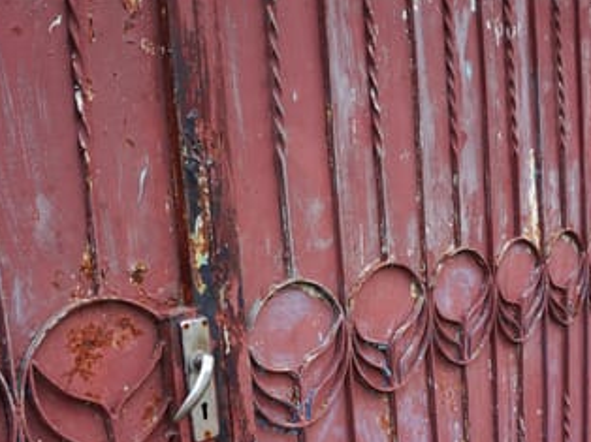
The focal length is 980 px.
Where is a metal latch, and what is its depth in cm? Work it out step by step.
Position in the image: (198, 380)
Edges: (194, 318), (204, 441)
Size in pixels = √((204 - 194)² + (441 - 318)²) = 123 px
True size ≈ 21.2 cm
Depth = focal length × true size / size in pixels = 980 × 21.2 / 123 = 168.9 cm
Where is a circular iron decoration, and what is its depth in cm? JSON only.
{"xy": [96, 392], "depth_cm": 160.3}
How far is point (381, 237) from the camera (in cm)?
204.2
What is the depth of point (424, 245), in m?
2.14
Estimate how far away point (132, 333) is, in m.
1.65
